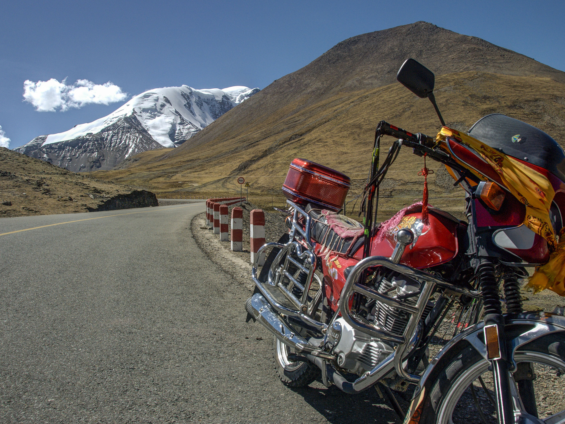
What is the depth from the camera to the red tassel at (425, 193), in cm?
208.6
